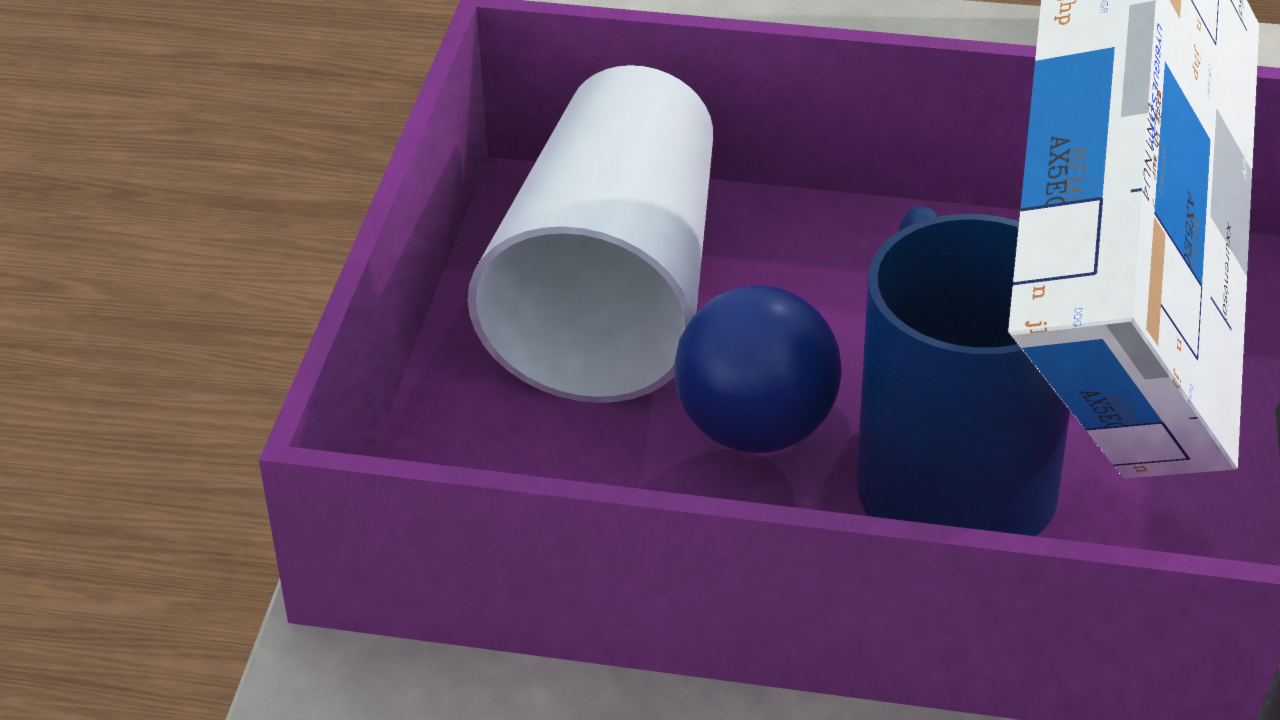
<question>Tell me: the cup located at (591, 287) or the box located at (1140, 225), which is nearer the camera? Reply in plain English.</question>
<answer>Of the box located at (1140, 225) and the cup located at (591, 287), the one nearer the lens is the box.</answer>
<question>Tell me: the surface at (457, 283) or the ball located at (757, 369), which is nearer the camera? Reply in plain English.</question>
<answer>Of the ball located at (757, 369) and the surface at (457, 283), the one nearer the lens is the ball located at (757, 369).</answer>
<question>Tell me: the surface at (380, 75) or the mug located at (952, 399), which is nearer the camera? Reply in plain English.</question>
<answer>Of the mug located at (952, 399) and the surface at (380, 75), the one nearer the lens is the mug located at (952, 399).</answer>
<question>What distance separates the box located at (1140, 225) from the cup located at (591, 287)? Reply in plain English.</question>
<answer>The straight-line distance between the box located at (1140, 225) and the cup located at (591, 287) is 25.8 cm.</answer>
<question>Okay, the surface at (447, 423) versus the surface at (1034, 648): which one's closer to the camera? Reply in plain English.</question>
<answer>Of the two, the surface at (447, 423) and the surface at (1034, 648), the one nearest the camera is the surface at (1034, 648).</answer>
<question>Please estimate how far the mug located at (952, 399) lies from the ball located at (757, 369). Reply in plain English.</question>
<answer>The distance of the mug located at (952, 399) from the ball located at (757, 369) is about 6.9 cm.</answer>
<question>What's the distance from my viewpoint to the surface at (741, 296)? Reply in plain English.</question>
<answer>The camera depth at the surface at (741, 296) is 79.5 cm.</answer>
